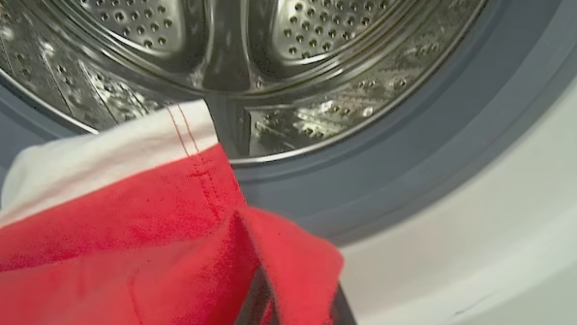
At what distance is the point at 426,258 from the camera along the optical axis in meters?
0.270

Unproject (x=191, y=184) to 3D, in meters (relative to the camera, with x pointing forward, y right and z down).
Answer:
(0.229, -0.047, 0.011)

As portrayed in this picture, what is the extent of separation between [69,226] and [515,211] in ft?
0.733

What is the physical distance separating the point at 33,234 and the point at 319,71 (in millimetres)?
388

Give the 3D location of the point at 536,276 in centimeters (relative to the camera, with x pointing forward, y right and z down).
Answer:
(25.8, 13.8, 6.3)

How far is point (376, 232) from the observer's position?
0.256m

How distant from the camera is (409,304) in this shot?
0.924 feet

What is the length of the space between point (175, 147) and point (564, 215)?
0.205m

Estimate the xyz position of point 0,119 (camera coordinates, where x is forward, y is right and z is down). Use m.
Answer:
(0.239, -0.145, -0.021)

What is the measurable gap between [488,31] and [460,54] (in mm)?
19

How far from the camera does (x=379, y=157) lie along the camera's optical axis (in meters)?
0.248

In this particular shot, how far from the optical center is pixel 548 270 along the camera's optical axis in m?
0.256

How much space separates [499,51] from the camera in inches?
8.34

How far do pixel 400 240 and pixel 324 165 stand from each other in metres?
0.059

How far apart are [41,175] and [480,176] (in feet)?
0.681

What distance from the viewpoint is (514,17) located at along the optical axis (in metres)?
0.206

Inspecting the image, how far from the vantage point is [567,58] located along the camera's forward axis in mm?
196

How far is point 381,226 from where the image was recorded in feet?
0.828
